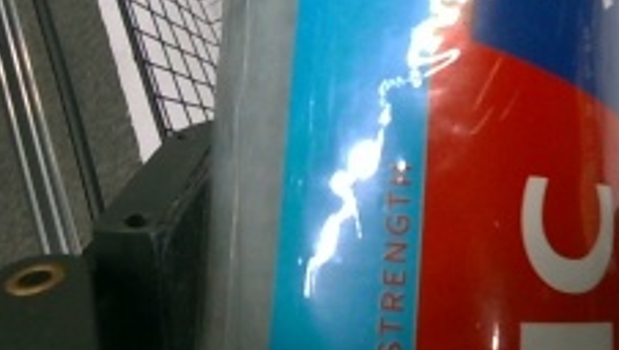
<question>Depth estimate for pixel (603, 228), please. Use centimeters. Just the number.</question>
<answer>6.4</answer>
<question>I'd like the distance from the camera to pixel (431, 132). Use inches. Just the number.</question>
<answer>2.3</answer>
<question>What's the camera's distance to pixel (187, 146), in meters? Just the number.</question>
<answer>0.090</answer>
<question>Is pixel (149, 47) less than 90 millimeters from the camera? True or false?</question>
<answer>False.</answer>
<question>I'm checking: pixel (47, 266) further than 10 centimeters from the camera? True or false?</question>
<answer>False.</answer>
